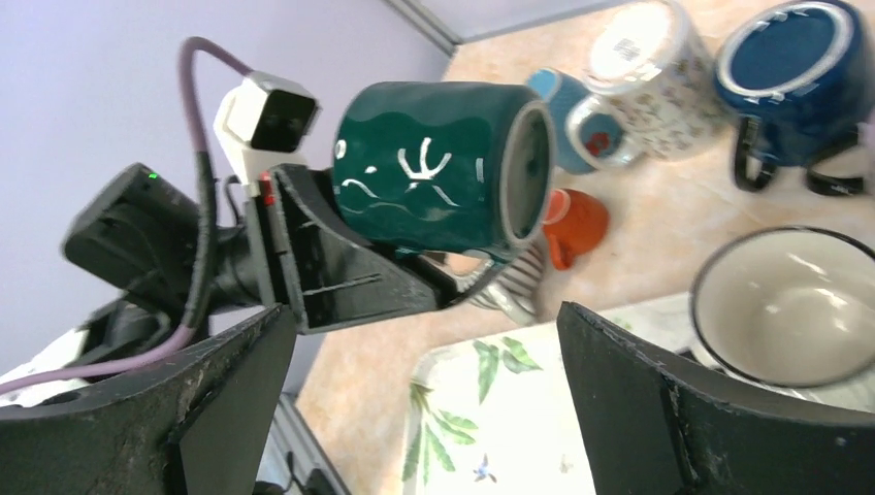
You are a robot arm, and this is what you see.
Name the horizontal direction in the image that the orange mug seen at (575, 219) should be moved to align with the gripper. left
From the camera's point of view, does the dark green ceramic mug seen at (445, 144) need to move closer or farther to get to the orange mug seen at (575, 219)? farther
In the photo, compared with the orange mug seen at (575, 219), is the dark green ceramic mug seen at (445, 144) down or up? up
